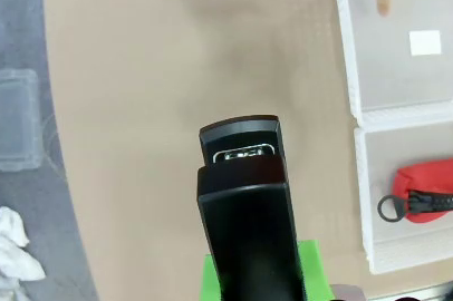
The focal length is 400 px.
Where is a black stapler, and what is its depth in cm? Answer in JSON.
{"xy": [254, 252], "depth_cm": 12.1}
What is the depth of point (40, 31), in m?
1.224
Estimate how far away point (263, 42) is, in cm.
54.4
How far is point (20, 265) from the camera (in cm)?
144.7
